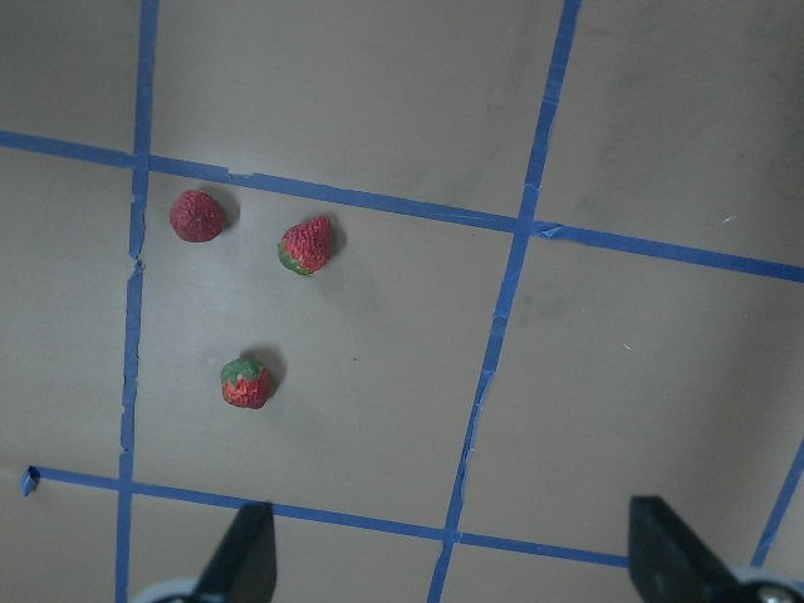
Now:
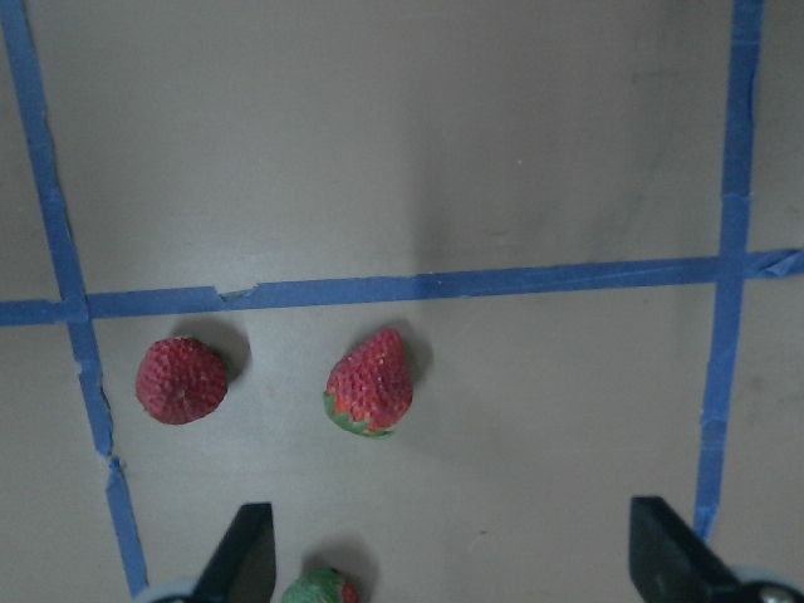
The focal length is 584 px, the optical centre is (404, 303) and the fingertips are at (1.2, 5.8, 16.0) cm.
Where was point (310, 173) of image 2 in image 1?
[299, 116]
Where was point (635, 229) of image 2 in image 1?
[474, 191]
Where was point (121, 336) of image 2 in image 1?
[164, 185]
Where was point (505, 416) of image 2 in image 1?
[382, 287]
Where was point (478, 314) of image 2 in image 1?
[377, 221]
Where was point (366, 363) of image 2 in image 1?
[307, 229]
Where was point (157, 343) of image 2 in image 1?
[188, 191]
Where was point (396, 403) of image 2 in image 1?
[319, 254]
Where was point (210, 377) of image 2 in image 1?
[215, 217]
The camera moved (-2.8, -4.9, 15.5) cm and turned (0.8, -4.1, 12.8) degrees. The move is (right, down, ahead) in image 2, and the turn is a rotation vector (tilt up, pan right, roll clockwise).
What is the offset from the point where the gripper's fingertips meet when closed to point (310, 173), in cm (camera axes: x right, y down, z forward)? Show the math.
In image 1: (299, 116)
Lens distortion: small
Without the rotation = (299, 116) rotated by (-0.8, 4.1, -12.8) degrees = (305, 150)
Shift in y = 150 − 173 = -23 px
Pixels from centre = 150 − 303 = -153 px
Depth = (focal length × move down − pixels from centre × move ahead) / shift = (584 × (-4.9) − (-153) × 15.5) / (-23) = (-2861.6 − (-2371.5)) / (-23) = -490.1 / (-23) = 21.3 cm
Right of the camera = (x − centre x) × depth / focal length = (310 − 404) × 21.3 / 584 = -3.4 cm
Down from the camera = (y − centre y) × depth / focal length = (173 − 303) × 21.3 / 584 = -4.7 cm
Offset = (right, down, depth) − fingertips = (-3.4, -4.7, 21.3) − (1.2, 5.8, 16.0) = (-4.6, -10.5, 5.3) cm
Between the fingers? no
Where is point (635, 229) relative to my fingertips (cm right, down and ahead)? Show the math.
In image 1: (474, 191)
Lens distortion: small
Without the rotation = (474, 191) rotated by (-0.8, 4.1, -12.8) degrees = (490, 181)
Shift in x = 490 − 635 = -145 px
Pixels from centre = 490 − 404 = 86 px
Depth = (focal length × move right − pixels from centre × move ahead) / shift = (584 × (-2.8) − 86 × 15.5) / (-145) = (-1635.2 − 1333) / (-145) = -2968.2 / (-145) = 20.5 cm
Right of the camera = (x − centre x) × depth / focal length = (635 − 404) × 20.5 / 584 = 8.1 cm
Down from the camera = (y − centre y) × depth / focal length = (229 − 303) × 20.5 / 584 = -2.6 cm
Offset = (right, down, depth) − fingertips = (8.1, -2.6, 20.5) − (1.2, 5.8, 16.0) = (6.9, -8.4, 4.5) cm
Between the fingers? no
